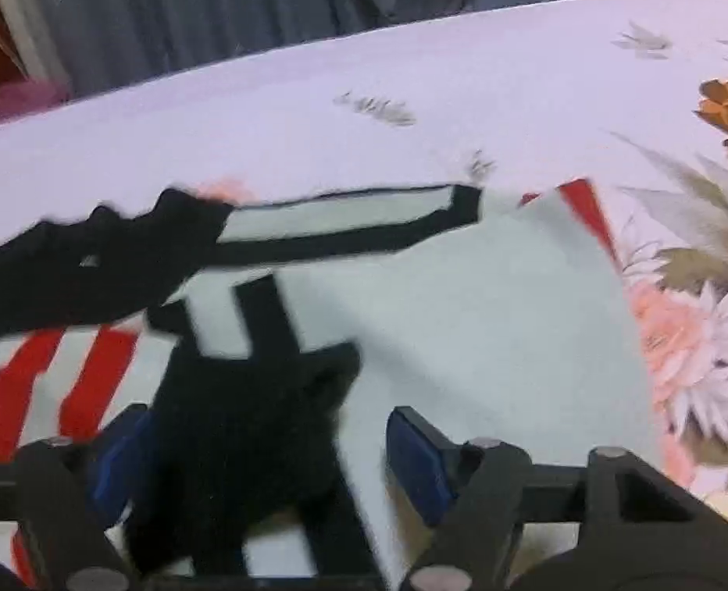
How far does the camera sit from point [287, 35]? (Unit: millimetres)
about 1339 millimetres

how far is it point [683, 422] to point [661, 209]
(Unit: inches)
about 4.6 inches

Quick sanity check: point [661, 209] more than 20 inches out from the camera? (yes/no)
no

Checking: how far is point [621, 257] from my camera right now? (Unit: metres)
about 0.233 metres

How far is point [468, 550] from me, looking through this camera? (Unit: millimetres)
about 67 millimetres

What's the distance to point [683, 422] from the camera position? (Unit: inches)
about 6.8 inches

